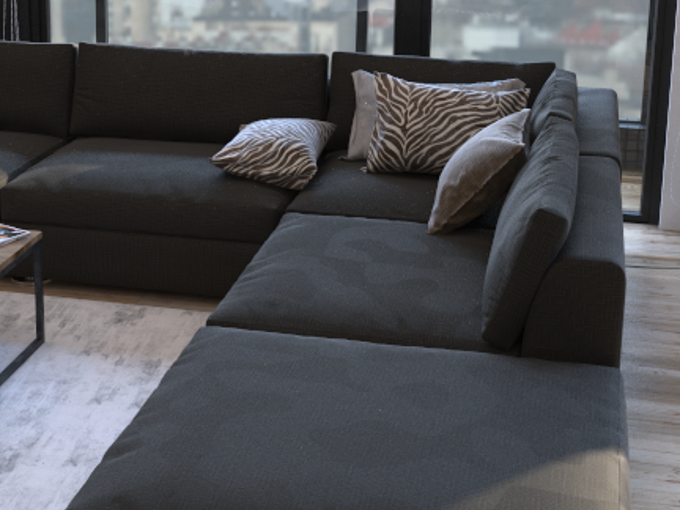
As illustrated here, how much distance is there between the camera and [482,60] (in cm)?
493

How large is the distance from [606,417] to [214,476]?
87cm

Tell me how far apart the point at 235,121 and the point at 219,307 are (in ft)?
5.23

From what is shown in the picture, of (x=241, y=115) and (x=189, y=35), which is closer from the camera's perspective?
(x=241, y=115)

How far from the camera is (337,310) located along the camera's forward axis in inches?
138

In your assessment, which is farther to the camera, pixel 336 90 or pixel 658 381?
pixel 336 90

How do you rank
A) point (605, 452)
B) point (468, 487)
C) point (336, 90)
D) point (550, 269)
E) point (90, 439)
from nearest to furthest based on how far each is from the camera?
1. point (468, 487)
2. point (605, 452)
3. point (550, 269)
4. point (90, 439)
5. point (336, 90)

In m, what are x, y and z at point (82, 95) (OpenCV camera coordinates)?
(-0.96, -0.59, 5.12)

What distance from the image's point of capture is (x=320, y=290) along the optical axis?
3593 mm

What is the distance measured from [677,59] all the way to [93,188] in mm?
2205

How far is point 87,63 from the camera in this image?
512 centimetres

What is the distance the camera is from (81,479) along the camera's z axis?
337cm

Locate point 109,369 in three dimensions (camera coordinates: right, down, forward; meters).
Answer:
(-0.66, 0.33, 3.99)

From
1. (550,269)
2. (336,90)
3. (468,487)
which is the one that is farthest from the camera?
(336,90)

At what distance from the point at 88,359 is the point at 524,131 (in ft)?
4.81

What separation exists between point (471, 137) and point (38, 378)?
5.23 ft

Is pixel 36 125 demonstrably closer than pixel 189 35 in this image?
Yes

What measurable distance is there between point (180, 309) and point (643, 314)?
1458mm

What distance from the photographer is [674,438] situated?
375 cm

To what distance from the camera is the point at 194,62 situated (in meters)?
5.06

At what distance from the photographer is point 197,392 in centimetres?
299

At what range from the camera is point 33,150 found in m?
4.97

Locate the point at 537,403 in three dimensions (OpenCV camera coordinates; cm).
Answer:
(40, 30, 301)
